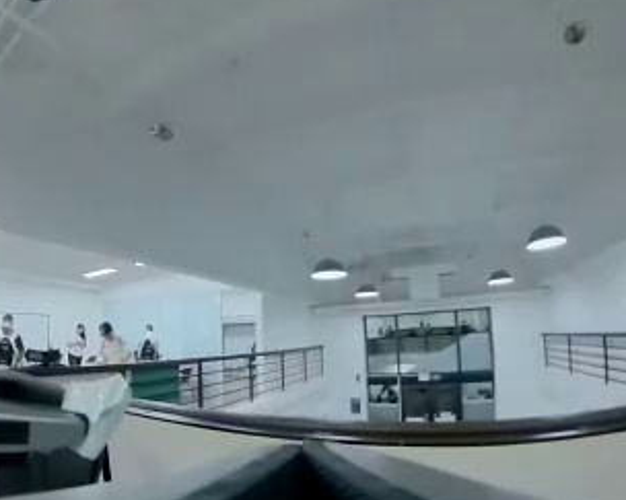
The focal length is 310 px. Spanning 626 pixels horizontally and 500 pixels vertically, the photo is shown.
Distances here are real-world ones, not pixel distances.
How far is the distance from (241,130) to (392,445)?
346.5 centimetres

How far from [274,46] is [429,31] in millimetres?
1298

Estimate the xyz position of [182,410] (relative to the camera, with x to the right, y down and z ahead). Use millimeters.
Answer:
(-459, 555, 948)

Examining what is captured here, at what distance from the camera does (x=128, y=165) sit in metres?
3.195

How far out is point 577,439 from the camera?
20.52 inches

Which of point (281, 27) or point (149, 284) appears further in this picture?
point (149, 284)

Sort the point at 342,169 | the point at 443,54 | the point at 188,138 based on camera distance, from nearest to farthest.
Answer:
the point at 443,54, the point at 188,138, the point at 342,169

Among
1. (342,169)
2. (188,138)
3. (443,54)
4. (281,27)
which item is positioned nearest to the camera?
(281,27)

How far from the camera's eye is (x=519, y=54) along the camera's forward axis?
2.384m

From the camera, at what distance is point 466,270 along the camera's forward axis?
667.8 cm

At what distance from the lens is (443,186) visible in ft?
15.096

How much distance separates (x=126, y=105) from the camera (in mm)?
2804

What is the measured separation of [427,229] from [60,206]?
5832 mm

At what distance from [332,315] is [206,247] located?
12.505 feet

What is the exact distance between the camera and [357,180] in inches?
178.48

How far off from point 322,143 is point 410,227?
291.3cm

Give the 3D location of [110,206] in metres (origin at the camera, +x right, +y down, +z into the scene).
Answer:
(-2.230, -0.518, 3.080)

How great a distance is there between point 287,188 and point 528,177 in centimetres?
372.4

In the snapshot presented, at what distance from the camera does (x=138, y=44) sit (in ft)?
7.186

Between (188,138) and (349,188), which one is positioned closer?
(188,138)

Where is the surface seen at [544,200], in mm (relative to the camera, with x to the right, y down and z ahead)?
(4102, -955, 4843)

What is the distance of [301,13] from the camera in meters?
2.152

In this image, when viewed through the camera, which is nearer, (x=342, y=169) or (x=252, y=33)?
(x=252, y=33)
